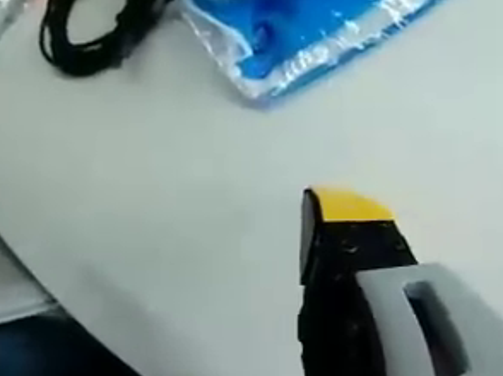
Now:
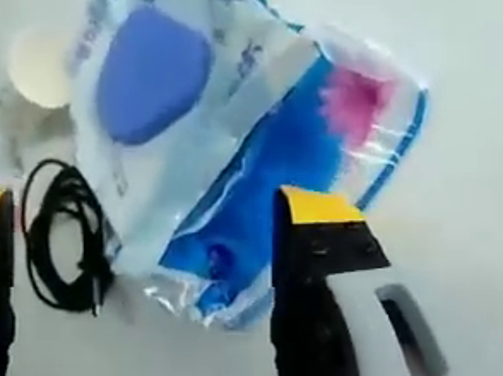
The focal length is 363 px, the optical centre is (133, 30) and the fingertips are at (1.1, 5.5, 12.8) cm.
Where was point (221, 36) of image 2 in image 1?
out of view
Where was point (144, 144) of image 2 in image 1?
out of view
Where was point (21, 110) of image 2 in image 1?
out of view
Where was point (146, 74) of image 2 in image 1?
out of view
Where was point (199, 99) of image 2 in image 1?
out of view
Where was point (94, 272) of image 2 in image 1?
[130, 28]
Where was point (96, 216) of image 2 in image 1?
out of view
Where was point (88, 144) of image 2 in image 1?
out of view
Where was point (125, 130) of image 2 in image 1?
out of view
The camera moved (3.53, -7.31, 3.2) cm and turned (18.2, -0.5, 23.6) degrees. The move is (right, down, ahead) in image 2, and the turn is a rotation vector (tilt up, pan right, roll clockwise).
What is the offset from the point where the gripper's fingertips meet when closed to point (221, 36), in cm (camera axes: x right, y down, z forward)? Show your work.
Match in image 1: out of view, so can't triangulate
Estimated depth ≈ 14.9 cm
Right of the camera = (x − centre x) × depth ÷ focal length = (221 − 133) × 14.9 ÷ 363 = 3.6 cm
Down from the camera = (y − centre y) × depth ÷ focal length = (36 − 30) × 14.9 ÷ 363 = 0.2 cm
From the fingertips = (right, down, depth) − fingertips = (3.6, 0.2, 14.9) − (1.1, 5.5, 12.8) = (2.5, -5.3, 2.1) cm
Between the fingers? no
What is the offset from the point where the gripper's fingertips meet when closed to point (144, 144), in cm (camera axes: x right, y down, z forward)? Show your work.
Match in image 1: out of view, so can't triangulate
Estimated depth ≈ 17.0 cm
Right of the camera ≈ 0.5 cm
Down from the camera ≈ 5.5 cm
From the fingertips = (right, down, depth) − fingertips = (0.5, 5.5, 17.0) − (1.1, 5.5, 12.8) = (-0.6, 0.0, 4.2) cm
Between the fingers? no
